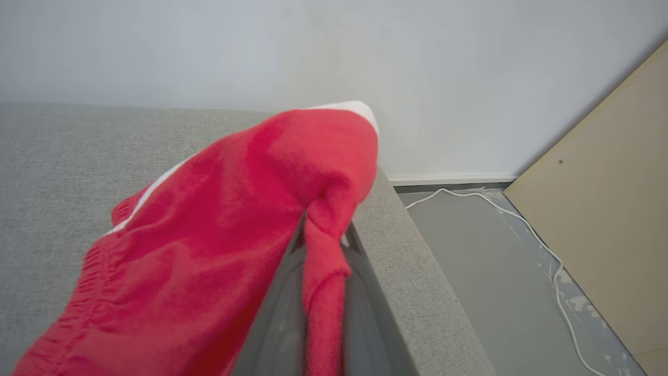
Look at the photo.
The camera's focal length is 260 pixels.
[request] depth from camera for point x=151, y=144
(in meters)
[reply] 0.188
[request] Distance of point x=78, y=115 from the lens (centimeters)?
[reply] 18.7
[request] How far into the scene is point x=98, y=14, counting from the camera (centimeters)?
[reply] 27.0
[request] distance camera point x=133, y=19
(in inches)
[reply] 11.2
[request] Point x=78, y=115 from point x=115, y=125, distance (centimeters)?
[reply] 2.9
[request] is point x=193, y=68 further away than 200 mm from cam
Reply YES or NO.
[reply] YES
